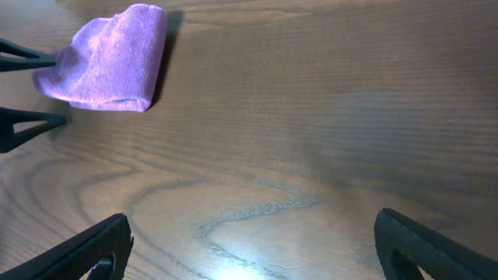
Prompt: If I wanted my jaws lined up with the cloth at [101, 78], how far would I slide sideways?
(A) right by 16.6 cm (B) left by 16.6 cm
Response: B

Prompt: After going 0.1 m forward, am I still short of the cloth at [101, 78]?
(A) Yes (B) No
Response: A

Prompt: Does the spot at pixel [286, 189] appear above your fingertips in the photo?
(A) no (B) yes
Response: B

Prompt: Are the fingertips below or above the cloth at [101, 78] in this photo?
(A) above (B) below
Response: B

